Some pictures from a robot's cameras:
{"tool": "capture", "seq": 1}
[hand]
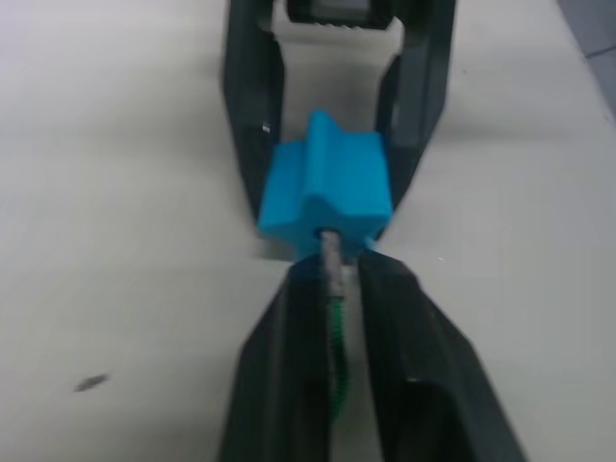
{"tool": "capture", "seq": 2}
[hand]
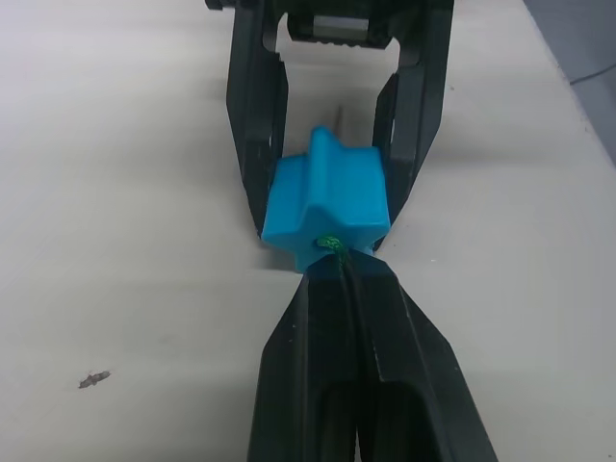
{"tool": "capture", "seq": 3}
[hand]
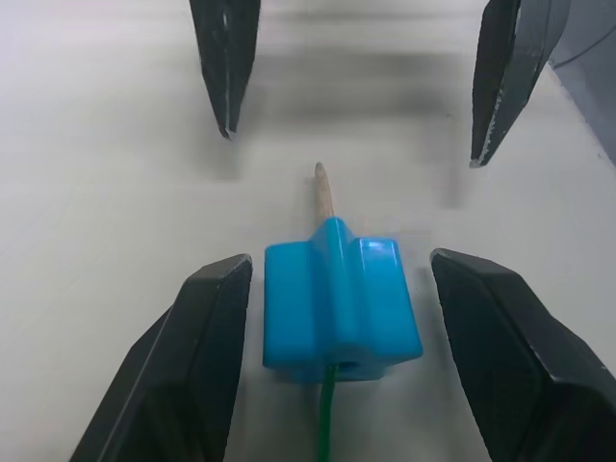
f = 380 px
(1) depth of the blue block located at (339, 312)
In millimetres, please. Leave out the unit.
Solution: 76
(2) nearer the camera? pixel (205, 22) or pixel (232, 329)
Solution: pixel (232, 329)
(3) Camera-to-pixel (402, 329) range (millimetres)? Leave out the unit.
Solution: 80
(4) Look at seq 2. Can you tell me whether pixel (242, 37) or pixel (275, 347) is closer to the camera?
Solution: pixel (275, 347)
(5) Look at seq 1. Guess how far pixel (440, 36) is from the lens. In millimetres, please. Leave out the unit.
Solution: 98
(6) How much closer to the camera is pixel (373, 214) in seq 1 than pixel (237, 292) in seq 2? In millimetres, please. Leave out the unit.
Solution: 25
